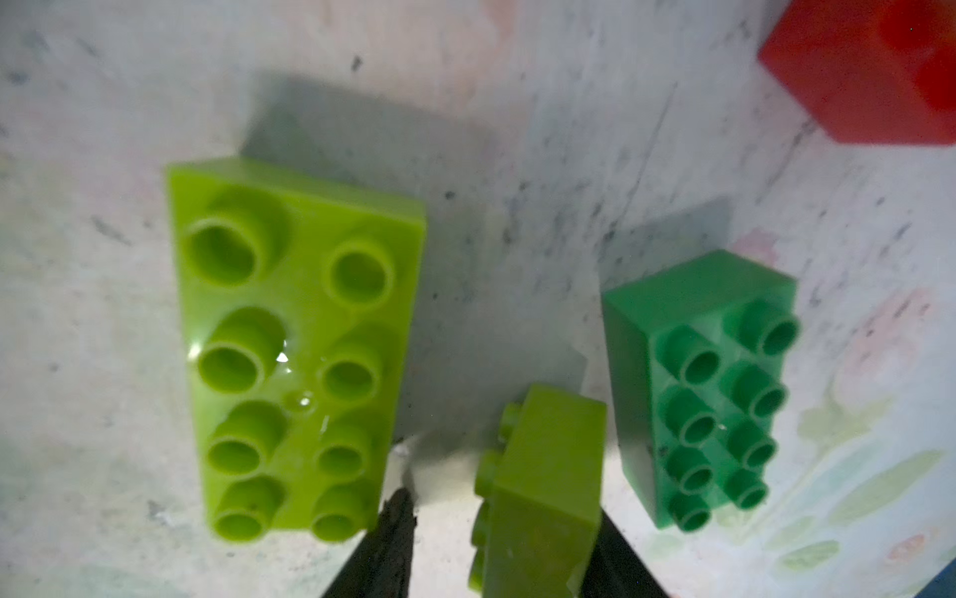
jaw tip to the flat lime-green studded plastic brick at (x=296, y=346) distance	69 mm
